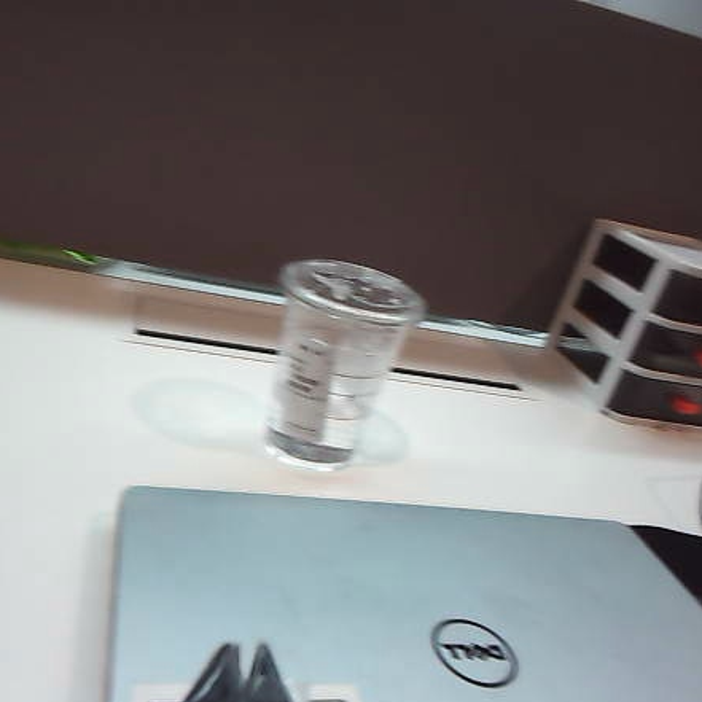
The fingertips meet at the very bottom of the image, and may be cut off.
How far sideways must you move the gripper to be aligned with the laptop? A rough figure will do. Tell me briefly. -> 90 mm to the right, roughly.
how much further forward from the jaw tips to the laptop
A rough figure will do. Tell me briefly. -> Around 179 mm forward.
